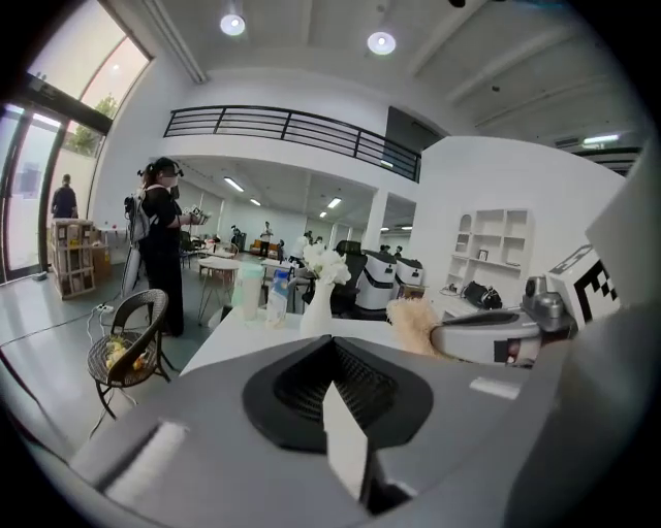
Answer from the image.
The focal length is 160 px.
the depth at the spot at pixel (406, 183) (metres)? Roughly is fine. Depth: 3.17 m.
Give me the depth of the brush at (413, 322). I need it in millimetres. About 138 mm.
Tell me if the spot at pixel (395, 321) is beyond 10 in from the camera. no
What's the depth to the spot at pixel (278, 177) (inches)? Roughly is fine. The camera is 148 in from the spot at pixel (278, 177).
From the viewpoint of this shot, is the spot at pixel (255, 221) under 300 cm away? no
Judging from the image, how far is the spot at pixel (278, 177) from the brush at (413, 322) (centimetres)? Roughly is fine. They're about 452 cm apart.
